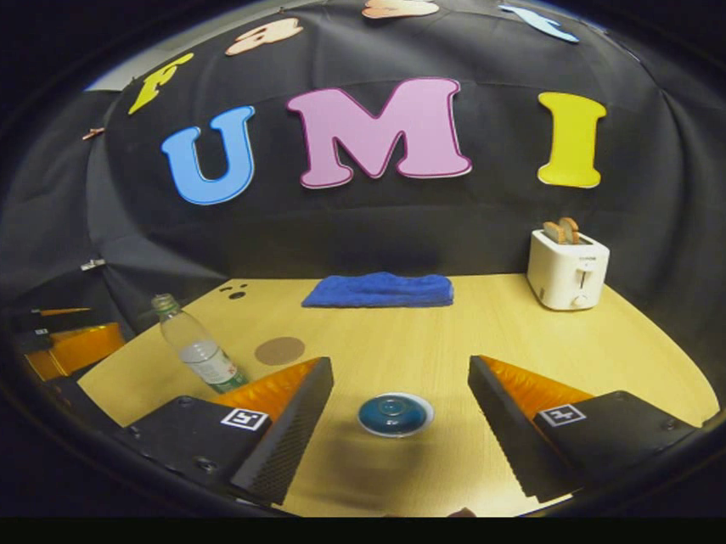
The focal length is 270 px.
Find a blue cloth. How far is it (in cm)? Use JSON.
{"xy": [379, 288], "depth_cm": 66.3}
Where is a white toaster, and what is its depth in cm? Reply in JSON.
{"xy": [567, 267], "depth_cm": 46.2}
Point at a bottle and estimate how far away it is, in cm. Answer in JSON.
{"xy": [201, 354], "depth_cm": 25.0}
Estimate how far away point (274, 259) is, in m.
0.746
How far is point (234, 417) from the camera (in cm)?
6.7
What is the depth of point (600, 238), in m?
0.596
